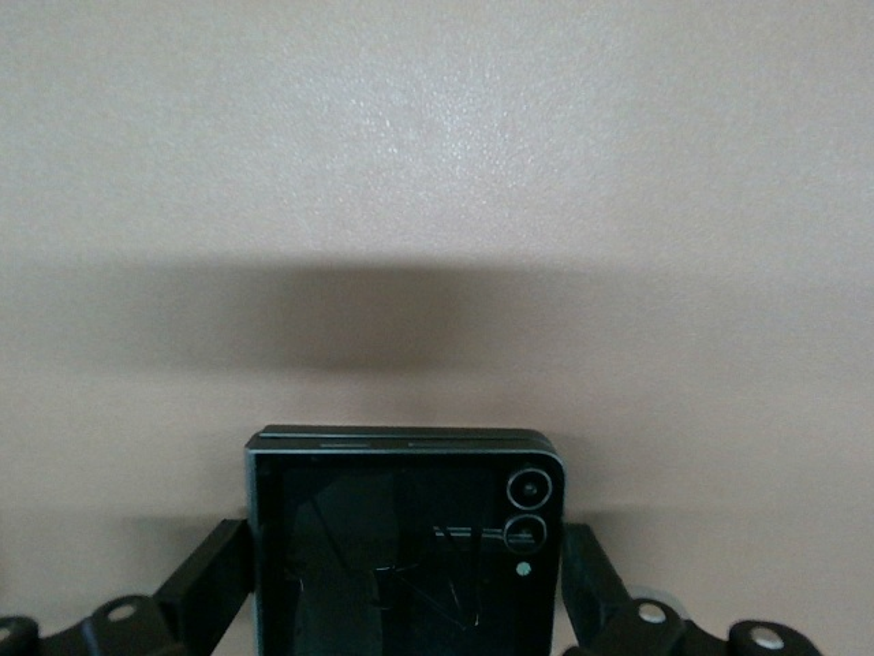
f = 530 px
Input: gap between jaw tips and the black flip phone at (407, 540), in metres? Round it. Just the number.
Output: 0.03
